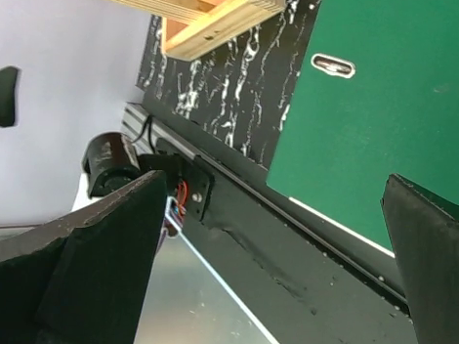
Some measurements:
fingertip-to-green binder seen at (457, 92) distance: 16 cm.
